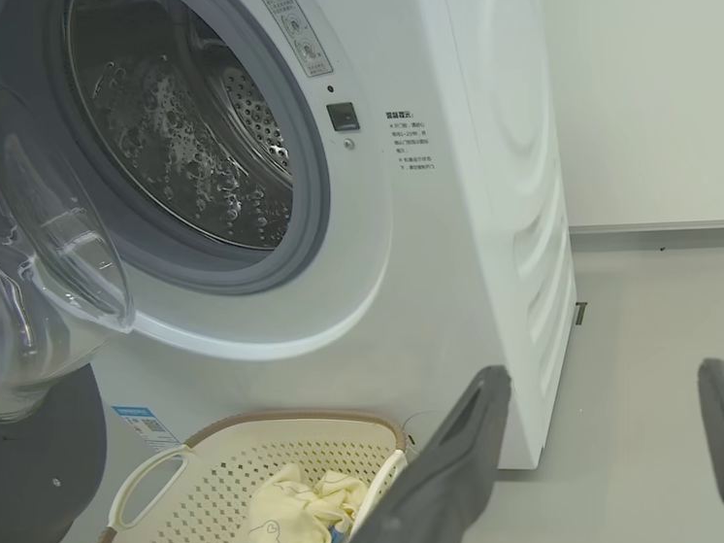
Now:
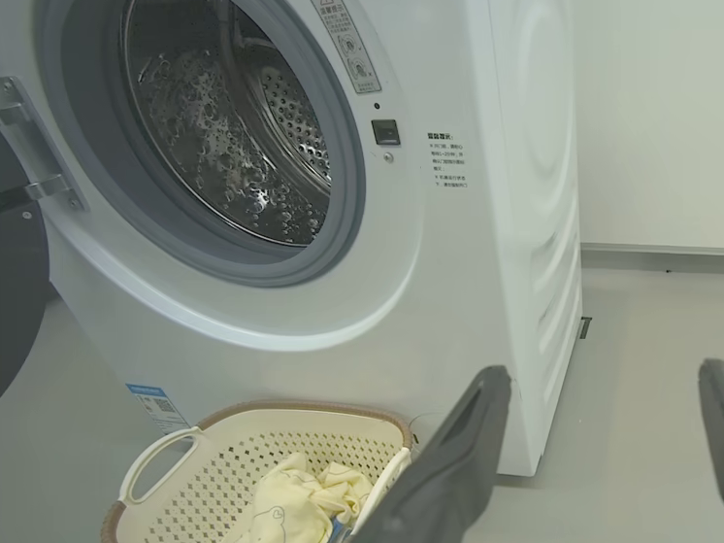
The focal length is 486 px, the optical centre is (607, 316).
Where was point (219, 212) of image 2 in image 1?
[190, 222]
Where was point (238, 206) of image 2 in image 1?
[210, 215]
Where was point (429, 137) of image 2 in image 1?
[388, 117]
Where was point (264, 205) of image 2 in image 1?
[238, 212]
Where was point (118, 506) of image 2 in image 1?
[108, 532]
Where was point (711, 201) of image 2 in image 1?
[702, 173]
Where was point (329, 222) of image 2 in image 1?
[296, 220]
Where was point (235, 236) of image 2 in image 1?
[207, 245]
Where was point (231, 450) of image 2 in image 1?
[223, 465]
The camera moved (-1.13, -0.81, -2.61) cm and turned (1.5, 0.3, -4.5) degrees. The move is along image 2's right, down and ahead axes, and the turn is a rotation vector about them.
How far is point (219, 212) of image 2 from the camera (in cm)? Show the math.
Same point in image 1: (190, 222)
Lens distortion: too large to triangulate
Estimated depth ≈ 55.8 cm
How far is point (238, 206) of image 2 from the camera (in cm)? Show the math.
Same point in image 1: (210, 215)
Lens distortion: too large to triangulate
Estimated depth ≈ 57.4 cm
